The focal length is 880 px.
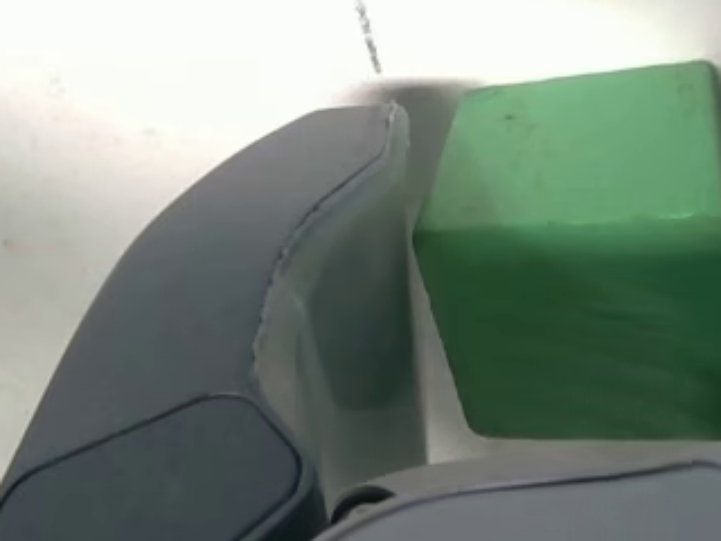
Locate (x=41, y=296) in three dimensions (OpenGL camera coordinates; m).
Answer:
(-0.074, -0.006, -0.209)

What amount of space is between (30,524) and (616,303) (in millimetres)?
74

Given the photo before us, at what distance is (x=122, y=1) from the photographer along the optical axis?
152mm

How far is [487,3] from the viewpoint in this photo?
13.4cm

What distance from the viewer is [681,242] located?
0.10m

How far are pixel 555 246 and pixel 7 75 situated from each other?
0.377 ft

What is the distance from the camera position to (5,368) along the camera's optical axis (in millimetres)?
231

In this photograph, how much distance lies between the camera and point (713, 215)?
104mm

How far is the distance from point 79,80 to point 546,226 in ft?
0.32

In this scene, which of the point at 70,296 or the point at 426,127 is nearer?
the point at 426,127

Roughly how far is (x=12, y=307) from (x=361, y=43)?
0.12 metres

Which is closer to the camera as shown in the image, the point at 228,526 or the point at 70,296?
the point at 228,526

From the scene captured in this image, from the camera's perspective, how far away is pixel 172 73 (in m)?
0.16

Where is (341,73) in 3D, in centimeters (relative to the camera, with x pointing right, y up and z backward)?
(-0.3, 3.4, -14.9)

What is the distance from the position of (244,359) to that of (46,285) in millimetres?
141

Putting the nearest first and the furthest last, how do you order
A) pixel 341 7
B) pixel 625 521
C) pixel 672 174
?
pixel 625 521, pixel 672 174, pixel 341 7

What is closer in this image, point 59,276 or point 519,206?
point 519,206

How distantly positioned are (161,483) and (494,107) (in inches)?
3.37

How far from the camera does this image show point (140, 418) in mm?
76

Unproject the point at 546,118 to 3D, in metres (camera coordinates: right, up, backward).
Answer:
(0.028, 0.023, -0.129)

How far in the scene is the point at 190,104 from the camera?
0.16 m

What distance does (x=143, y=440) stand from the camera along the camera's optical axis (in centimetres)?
7.5

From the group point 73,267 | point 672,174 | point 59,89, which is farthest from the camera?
point 73,267
